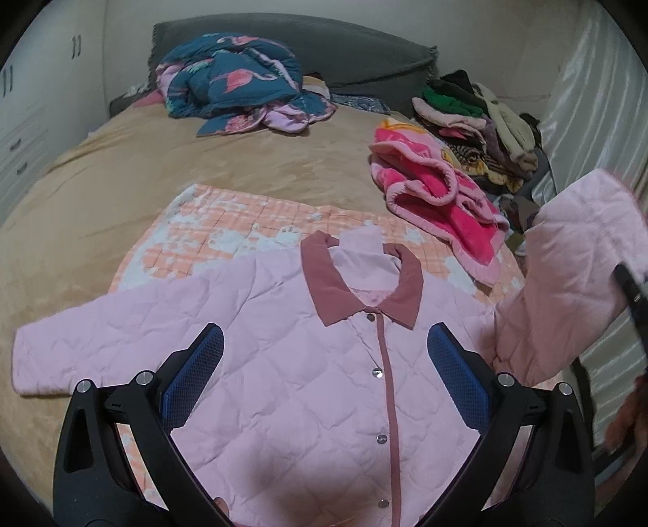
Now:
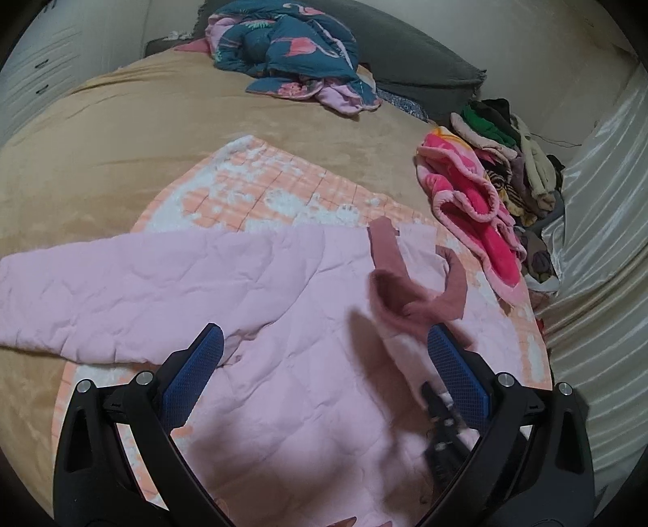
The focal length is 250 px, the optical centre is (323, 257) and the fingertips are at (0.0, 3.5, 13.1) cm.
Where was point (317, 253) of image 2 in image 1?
[248, 282]
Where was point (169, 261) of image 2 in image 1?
[133, 312]
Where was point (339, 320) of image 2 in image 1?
[270, 339]
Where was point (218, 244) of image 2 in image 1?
[166, 292]
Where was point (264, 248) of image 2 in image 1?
[201, 288]
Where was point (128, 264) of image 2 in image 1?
[105, 319]
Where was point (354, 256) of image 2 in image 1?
[285, 276]
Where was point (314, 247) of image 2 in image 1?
[245, 277]
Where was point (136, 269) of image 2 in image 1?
[111, 322]
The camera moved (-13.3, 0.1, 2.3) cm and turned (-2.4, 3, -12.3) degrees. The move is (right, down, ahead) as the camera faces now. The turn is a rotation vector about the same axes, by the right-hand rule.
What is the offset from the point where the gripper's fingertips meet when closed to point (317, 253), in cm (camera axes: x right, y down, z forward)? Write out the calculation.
Same point in image 1: (248, 282)
Lens distortion: small
With the camera's turn undone = (248, 282) rotated by (2.4, -3, 12.3) degrees = (231, 254)
Parallax in x = 231 - 317 = -86 px
Pixels from centre = 231 - 323 = -92 px
Depth = (focal length * move right - pixels from centre * move ahead) / parallax = (250 * (-13.3) - (-92) * 2.3) / (-86) = (-3325 - (-211.6)) / (-86) = -3113.4 / (-86) = 36.2 cm
Right of the camera = (x - centre x) * depth / focal length = (317 - 323) * 36.2 / 250 = -0.9 cm
Down from the camera = (y - centre y) * depth / focal length = (253 - 257) * 36.2 / 250 = -0.6 cm
From the fingertips = (right, down, depth) - fingertips = (-0.9, -0.6, 36.2) - (0.0, 3.5, 13.1) = (-0.9, -4.1, 23.1) cm
Between the fingers? no
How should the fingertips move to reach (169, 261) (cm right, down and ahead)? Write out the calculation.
Same point in image 1: (133, 312)
Lens distortion: too large to triangulate
Depth by eye ~ 25.6 cm
Right of the camera ~ -18.2 cm
Down from the camera ~ 0.5 cm
From the fingertips = (right, down, depth) - fingertips = (-18.2, 0.5, 25.6) - (0.0, 3.5, 13.1) = (-18.2, -3.0, 12.5) cm
Between the fingers? no
